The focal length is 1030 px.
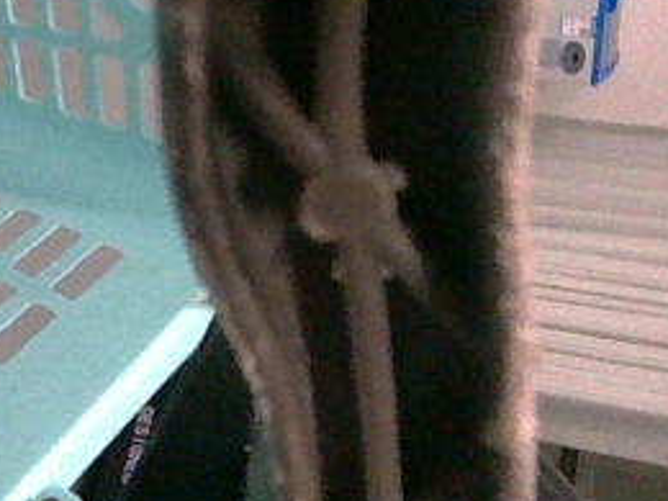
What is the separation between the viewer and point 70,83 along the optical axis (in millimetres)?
301

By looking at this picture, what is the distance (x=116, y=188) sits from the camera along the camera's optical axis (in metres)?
0.303

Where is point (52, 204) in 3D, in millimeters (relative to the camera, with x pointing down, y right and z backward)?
(-14, -85, -302)

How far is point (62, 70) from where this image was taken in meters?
0.299

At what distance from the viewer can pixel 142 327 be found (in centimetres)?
26.5

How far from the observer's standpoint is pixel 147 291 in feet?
0.900

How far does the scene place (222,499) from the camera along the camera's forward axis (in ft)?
0.249

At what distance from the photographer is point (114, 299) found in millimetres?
273

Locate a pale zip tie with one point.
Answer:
(348, 204)

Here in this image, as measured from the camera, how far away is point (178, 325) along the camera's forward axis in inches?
10.47

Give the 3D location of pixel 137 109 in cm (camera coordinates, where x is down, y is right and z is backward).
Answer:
(-4.2, -5.8, -29.7)
